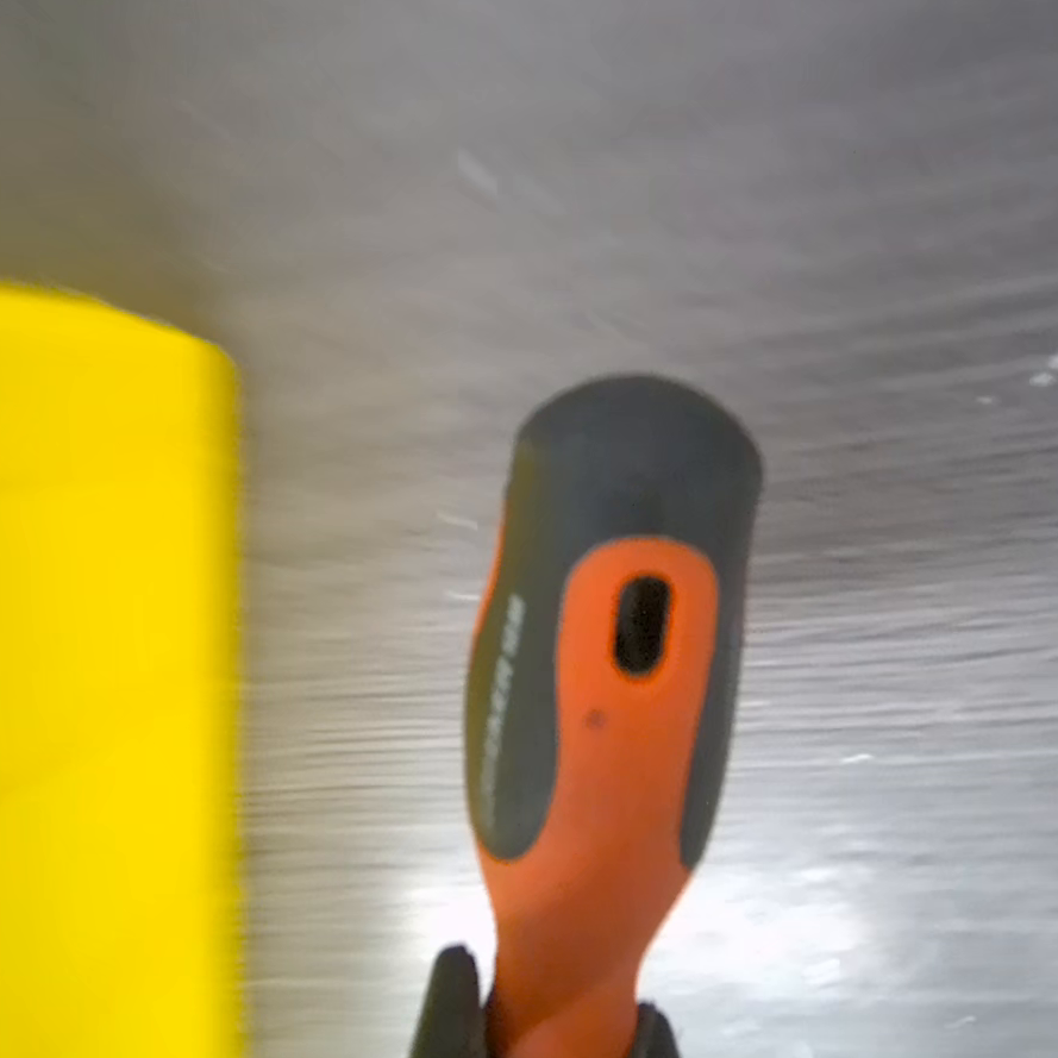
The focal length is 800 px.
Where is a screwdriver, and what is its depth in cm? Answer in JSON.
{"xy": [613, 602], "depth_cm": 6.2}
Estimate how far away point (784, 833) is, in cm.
15.5
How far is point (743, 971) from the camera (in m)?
0.162
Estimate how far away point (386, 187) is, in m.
0.149
